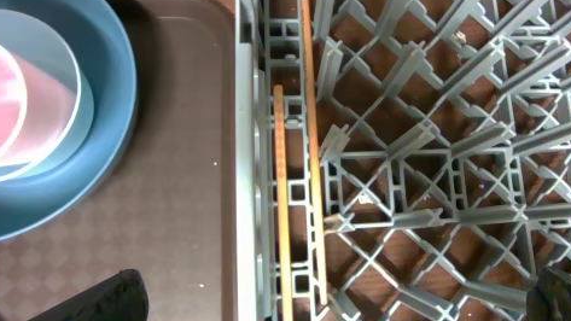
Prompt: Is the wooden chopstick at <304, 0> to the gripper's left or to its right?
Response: left

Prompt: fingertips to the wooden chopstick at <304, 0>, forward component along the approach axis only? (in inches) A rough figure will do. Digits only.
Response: 11

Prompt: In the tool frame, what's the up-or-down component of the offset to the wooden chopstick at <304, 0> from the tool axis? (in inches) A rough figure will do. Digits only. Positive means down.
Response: -2

